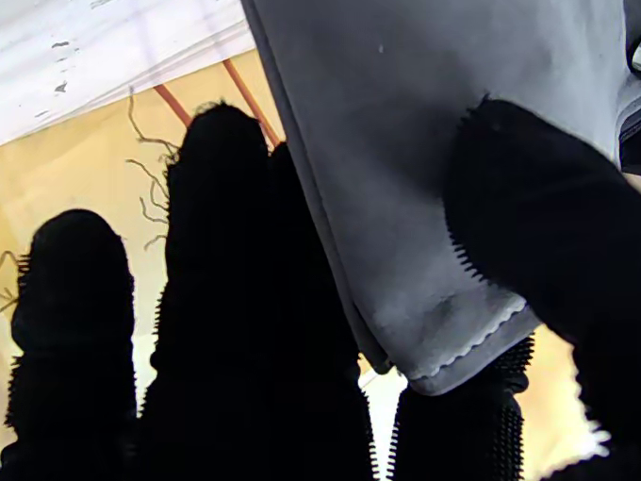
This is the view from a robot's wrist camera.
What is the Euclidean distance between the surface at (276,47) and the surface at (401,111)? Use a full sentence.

The surface at (401,111) lies at a distance from the surface at (276,47) of about 27 millimetres.

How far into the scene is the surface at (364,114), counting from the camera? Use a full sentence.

From the lens, the surface at (364,114) is about 101 millimetres away.

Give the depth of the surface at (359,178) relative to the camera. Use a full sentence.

From where the picture was taken, the surface at (359,178) is about 103 millimetres away.

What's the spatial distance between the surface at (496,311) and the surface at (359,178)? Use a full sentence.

The 3D distance between the surface at (496,311) and the surface at (359,178) comes to 44 millimetres.

